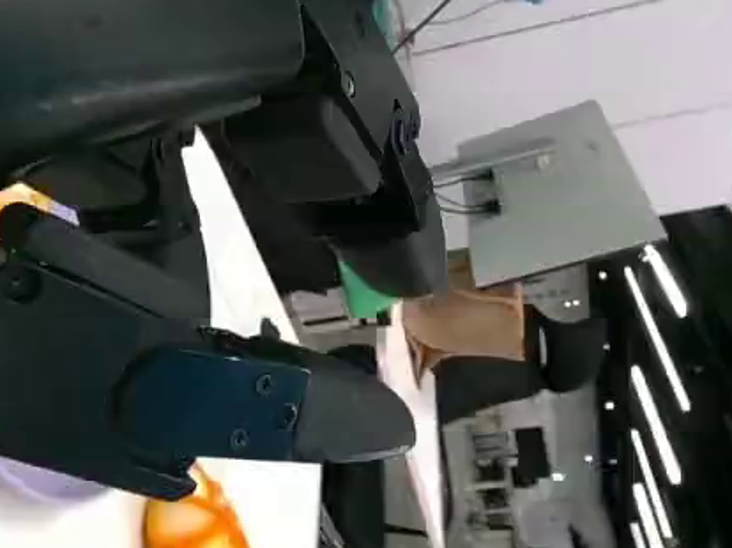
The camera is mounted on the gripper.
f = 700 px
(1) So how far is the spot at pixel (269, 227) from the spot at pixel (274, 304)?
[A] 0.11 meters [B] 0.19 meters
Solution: B
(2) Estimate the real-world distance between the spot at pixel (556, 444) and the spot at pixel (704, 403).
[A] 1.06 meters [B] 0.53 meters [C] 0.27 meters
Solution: A
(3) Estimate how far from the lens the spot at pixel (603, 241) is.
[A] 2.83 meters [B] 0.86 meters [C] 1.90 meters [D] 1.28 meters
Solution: D
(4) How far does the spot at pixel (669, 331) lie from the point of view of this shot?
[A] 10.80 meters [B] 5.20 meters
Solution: B
